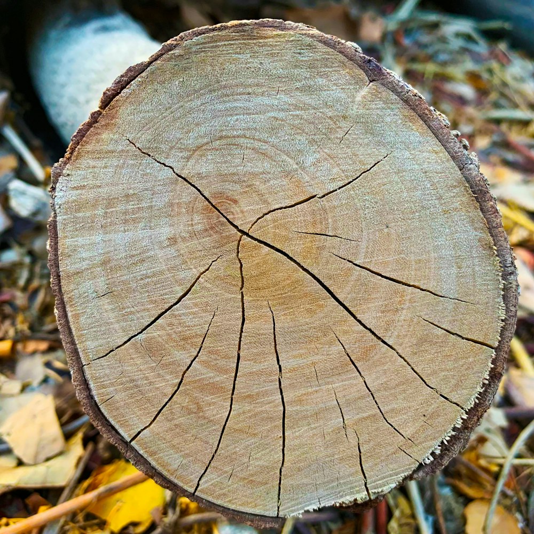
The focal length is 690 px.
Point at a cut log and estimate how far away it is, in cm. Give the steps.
Position in the image: (277, 274)
Opposite edges: (169, 42), (382, 494)
Size in pixels = sqrt((382 - 169)^2 + (494 - 42)^2) = 500 px
Real size ≈ 17.0 cm
Distance = focal length * real size / size in pixels = 690 * 17.0 / 500 = 23.5 cm
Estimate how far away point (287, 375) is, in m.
0.233
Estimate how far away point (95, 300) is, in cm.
23.2
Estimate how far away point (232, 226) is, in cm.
23.1
